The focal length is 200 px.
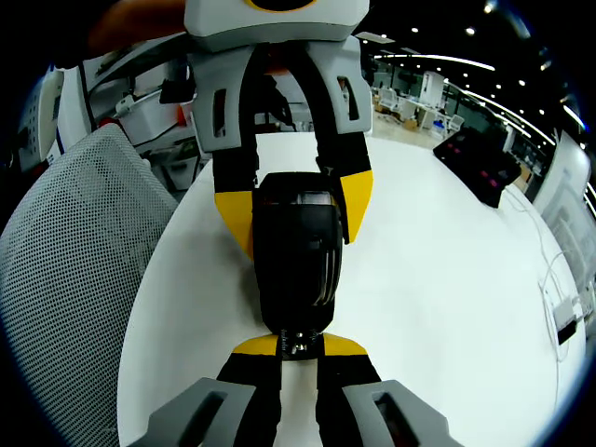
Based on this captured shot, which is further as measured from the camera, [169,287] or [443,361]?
[169,287]

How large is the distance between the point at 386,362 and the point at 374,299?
0.177 ft

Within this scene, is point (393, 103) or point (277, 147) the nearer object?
point (277, 147)

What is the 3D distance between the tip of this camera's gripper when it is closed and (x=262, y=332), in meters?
0.033

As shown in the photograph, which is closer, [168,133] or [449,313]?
[449,313]

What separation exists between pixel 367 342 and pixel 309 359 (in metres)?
0.044

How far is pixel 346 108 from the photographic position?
0.089m

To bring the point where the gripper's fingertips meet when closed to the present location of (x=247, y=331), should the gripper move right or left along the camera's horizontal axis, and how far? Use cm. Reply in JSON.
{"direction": "left", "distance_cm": 4.3}

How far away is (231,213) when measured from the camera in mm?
107

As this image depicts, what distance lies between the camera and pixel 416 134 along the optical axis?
100.21 inches

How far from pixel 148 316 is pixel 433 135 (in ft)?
13.424

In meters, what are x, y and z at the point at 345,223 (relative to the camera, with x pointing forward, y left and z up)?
(0.120, -0.028, 0.008)

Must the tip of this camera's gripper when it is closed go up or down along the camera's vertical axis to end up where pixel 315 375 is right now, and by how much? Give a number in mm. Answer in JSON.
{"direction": "down", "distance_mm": 31}

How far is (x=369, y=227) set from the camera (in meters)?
0.208

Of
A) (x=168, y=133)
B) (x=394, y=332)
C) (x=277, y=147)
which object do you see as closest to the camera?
(x=394, y=332)

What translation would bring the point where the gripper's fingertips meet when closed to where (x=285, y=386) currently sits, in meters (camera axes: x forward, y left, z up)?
(-0.025, 0.013, -0.035)

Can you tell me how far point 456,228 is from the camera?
0.210 metres

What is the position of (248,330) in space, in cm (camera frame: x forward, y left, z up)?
(13.2, 3.8, -7.0)

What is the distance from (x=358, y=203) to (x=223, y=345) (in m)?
0.135

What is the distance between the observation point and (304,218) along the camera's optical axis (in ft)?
0.306

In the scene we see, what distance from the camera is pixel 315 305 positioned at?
0.105 m

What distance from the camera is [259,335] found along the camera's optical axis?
129mm

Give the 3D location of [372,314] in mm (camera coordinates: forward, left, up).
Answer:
(139, -56, -61)

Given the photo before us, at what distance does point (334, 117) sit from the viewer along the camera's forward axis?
0.298 feet

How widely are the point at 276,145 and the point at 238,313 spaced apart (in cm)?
35.4

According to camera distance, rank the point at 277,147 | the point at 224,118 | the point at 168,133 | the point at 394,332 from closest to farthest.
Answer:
the point at 224,118 → the point at 394,332 → the point at 277,147 → the point at 168,133

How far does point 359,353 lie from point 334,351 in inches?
0.48
